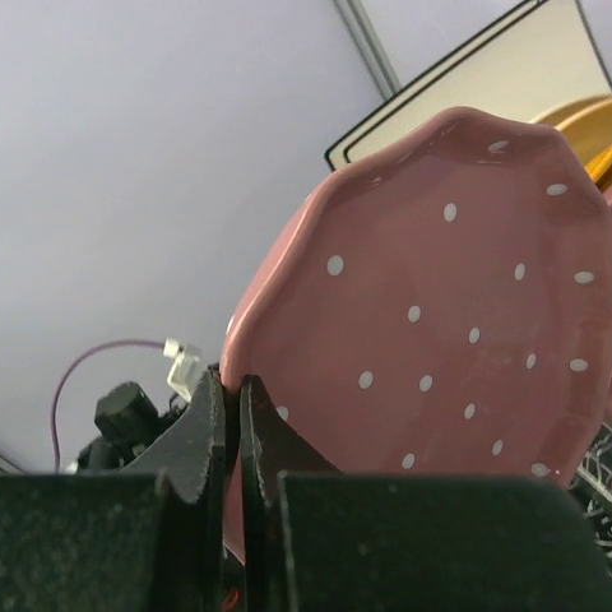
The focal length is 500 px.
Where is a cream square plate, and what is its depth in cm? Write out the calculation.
Position in the image: (491, 89)
Edges: (356, 125), (591, 36)
Span in pixels = sqrt((591 - 356)^2 + (125 - 36)^2) = 251 px
Physical span: about 19.3 cm
Distance = focal length * physical span / span in pixels = 500 * 19.3 / 251 = 38.4 cm
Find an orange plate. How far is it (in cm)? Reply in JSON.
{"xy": [608, 128], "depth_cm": 32.8}
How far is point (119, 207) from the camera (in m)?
0.877
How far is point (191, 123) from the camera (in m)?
0.858
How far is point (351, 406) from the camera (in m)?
0.172
